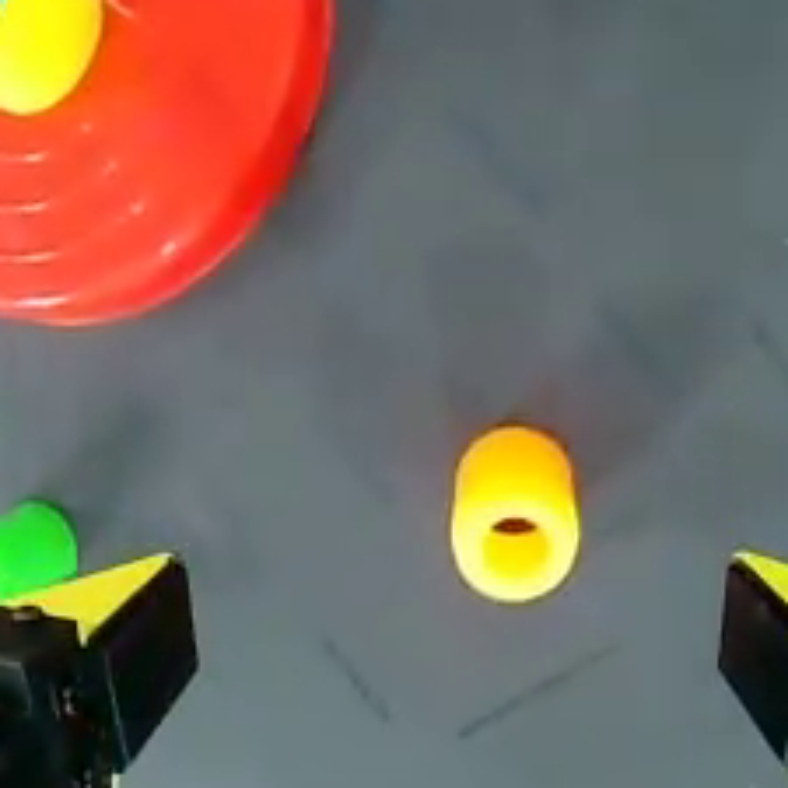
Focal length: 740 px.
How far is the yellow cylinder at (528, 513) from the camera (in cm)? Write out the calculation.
Actual size: about 2.7 cm
Endpoints: (453, 513), (576, 513)
Apparent size = 576 - 453 = 123 px
Depth = focal length * actual size / apparent size = 740 * 2.7 / 123 = 16.2 cm
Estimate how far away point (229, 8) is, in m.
0.18
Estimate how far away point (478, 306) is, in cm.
20.4
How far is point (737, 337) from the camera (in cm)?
19.9
